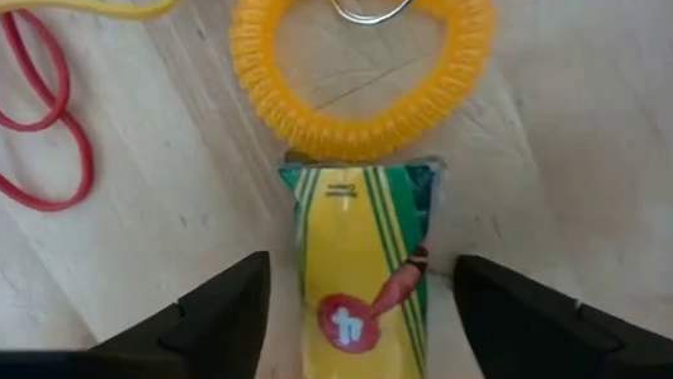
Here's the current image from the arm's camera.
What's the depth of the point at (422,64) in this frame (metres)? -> 0.083 metres
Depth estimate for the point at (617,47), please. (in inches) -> 3.1 inches
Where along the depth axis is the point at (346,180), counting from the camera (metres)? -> 0.076 metres
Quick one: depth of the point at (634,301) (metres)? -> 0.093 metres
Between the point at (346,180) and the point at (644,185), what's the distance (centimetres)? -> 6.2 centimetres
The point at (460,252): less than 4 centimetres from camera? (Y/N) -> N
